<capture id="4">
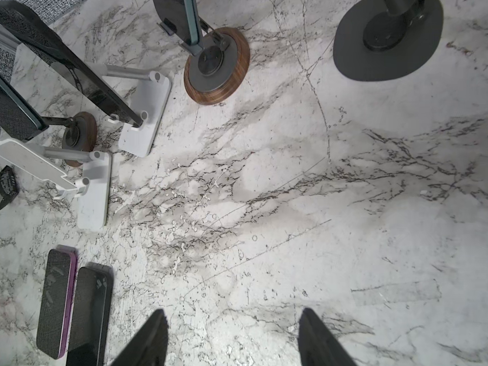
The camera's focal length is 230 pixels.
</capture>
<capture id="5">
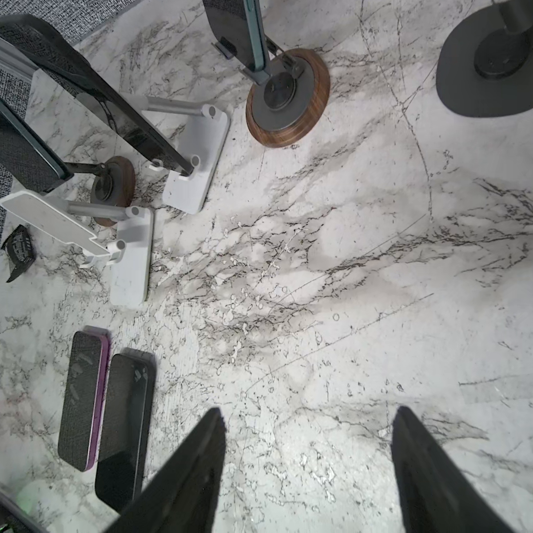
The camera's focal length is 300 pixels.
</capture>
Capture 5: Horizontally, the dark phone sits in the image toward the left.
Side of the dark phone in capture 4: left.
